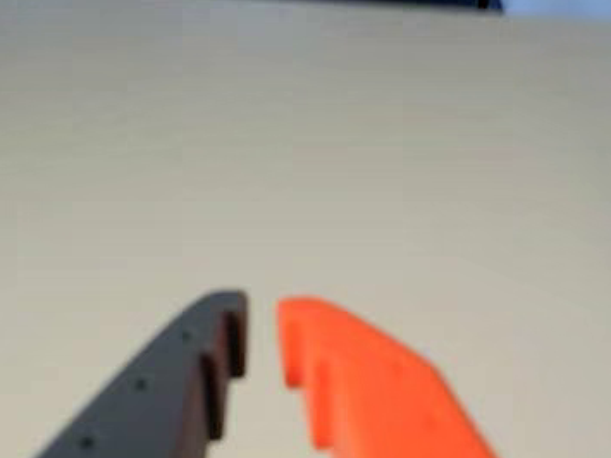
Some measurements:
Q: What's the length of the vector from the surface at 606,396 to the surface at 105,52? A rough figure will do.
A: 0.41 m
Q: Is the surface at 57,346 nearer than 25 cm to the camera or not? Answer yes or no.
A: No
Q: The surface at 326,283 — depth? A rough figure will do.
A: 0.60 m
